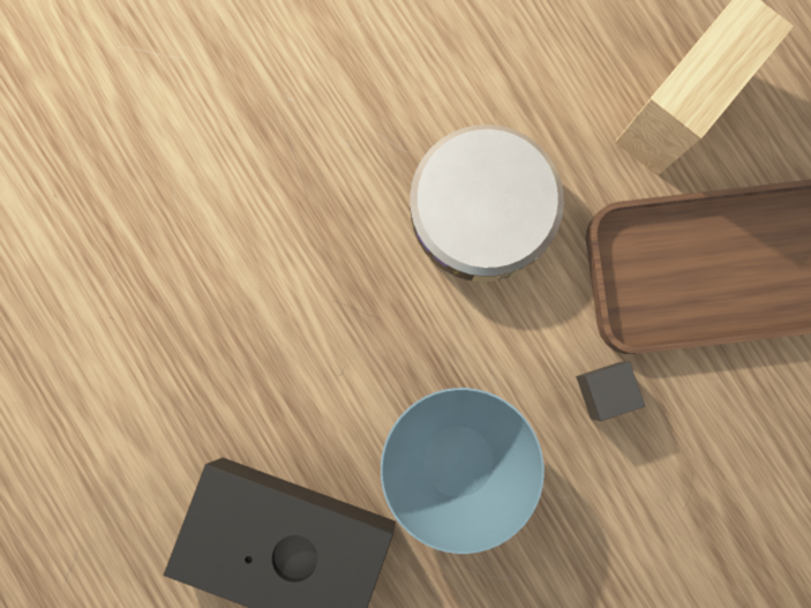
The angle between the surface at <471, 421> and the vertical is 42°.
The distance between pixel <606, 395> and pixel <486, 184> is 13.3cm.
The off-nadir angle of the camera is 6°.
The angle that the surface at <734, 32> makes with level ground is 0°.
